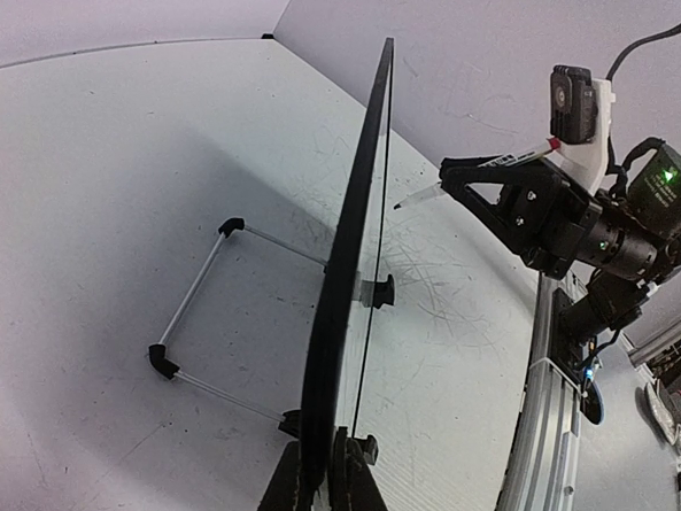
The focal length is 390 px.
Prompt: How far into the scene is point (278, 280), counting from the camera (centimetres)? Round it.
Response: Roughly 34 cm

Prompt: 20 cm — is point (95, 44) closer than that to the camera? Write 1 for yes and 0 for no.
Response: 0

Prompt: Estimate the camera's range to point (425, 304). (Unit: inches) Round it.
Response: Roughly 17 in

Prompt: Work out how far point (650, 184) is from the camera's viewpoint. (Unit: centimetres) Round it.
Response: Roughly 23 cm

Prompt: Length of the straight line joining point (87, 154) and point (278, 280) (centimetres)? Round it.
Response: Roughly 22 cm

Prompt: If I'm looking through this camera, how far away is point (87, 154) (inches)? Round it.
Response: Roughly 12 in

